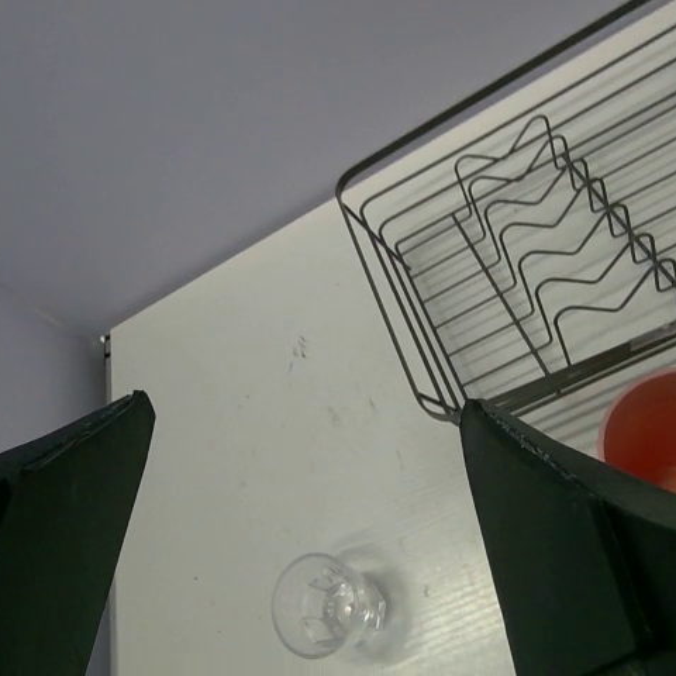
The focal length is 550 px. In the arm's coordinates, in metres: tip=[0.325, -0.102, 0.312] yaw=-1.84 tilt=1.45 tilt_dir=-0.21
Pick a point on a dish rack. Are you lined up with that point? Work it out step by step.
Dish rack: pixel (586, 233)
Spot straight below the gripper: (504, 575)
Gap right in the picture ≈ 0.112 m
Gap up in the picture ≈ 0.266 m
Picture right, in the arm's axes = (cos(yaw), sin(yaw)) = (cos(-1.84), sin(-1.84)) = (-0.266, -0.964)
Picture up, in the arm's axes = (-sin(yaw), cos(yaw)) = (0.964, -0.266)
Move = gap right × picture right + gap up × picture up = 0.112 × (-0.266, -0.964) + 0.266 × (0.964, -0.266) = (0.227, -0.179) m
New position = tip + move = (0.325, -0.102) + (0.227, -0.179) = (0.552, -0.281) m
Distance to move = √(0.227² + (-0.179)²) = 0.289 m
Lined up (within 0.02 m)? 0.289 ≥ 0.02, so no
